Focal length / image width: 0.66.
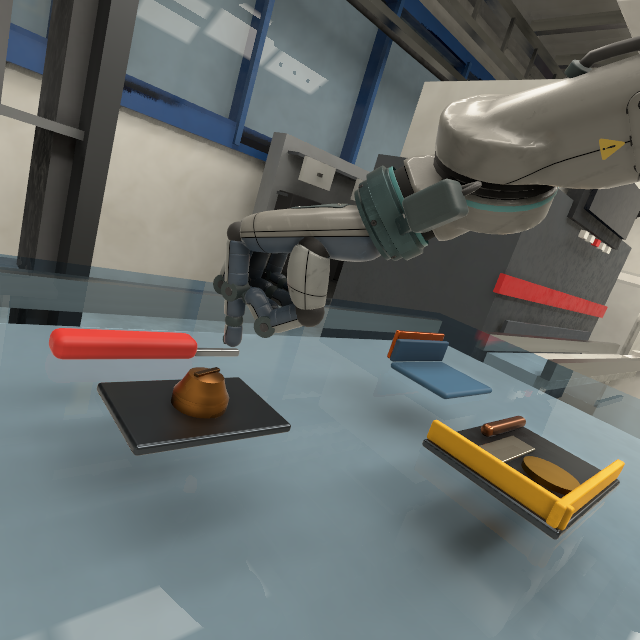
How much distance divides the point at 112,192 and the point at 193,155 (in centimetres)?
75.4

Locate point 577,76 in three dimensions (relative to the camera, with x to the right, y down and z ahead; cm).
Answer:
(13.7, -12.9, 22.8)

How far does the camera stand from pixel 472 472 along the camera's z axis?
1.235 ft

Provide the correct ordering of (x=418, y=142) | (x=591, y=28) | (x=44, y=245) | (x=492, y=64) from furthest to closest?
(x=492, y=64) → (x=591, y=28) → (x=418, y=142) → (x=44, y=245)

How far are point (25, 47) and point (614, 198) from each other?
12.406 feet

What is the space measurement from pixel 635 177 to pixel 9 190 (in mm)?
3731

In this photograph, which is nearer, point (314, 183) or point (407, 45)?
point (314, 183)

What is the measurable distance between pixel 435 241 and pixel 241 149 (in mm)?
2277

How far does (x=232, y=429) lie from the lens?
1.064 ft

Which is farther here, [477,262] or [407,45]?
[407,45]

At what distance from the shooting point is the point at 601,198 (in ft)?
7.98

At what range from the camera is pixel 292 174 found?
3.84 m

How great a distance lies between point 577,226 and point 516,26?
3.51m

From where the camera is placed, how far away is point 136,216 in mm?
3608

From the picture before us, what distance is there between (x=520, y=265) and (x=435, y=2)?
4.37 m

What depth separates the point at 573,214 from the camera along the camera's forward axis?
7.773 feet

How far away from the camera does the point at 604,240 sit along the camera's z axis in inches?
111.97

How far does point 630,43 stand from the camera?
0.21 m

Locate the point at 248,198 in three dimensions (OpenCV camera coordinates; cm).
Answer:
(-70.2, -119.3, 421.0)

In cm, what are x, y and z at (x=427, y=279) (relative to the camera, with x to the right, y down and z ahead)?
(62.4, -23.5, 248.9)

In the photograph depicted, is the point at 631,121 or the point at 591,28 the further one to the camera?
the point at 591,28

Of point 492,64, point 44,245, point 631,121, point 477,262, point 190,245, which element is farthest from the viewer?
point 492,64

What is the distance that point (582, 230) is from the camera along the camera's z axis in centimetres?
248.4
